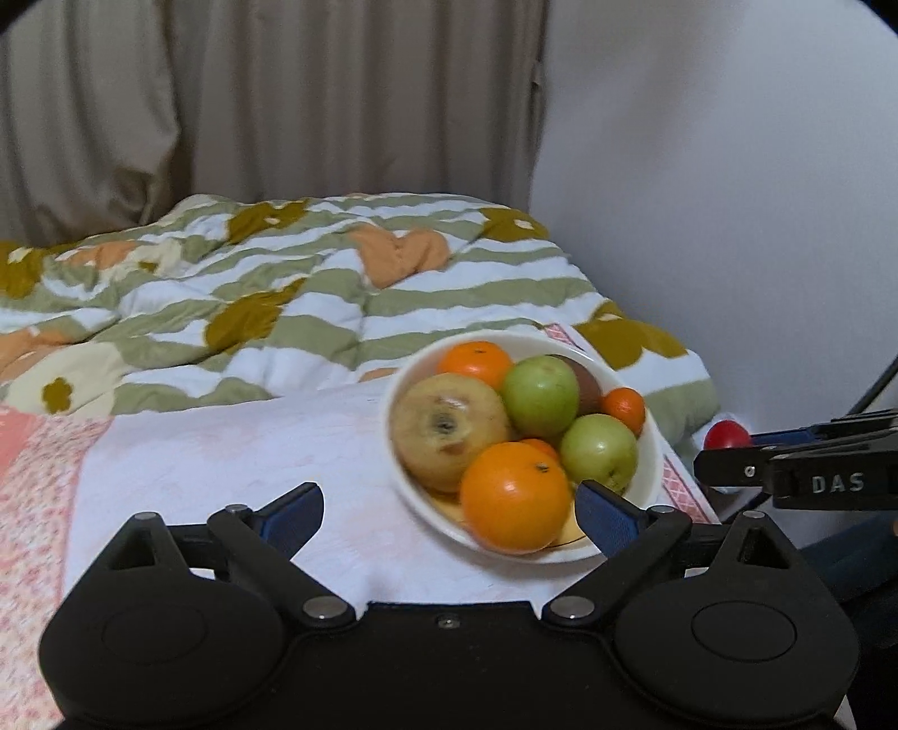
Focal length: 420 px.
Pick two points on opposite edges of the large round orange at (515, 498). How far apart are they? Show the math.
Actual size: about 5.6 cm
Endpoints: (510, 442), (521, 553)
Size in the image = sqrt((521 - 510)^2 + (553 - 442)^2) = 112 px
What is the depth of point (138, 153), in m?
0.76
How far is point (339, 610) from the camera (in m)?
0.06
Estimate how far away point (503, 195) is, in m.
1.32
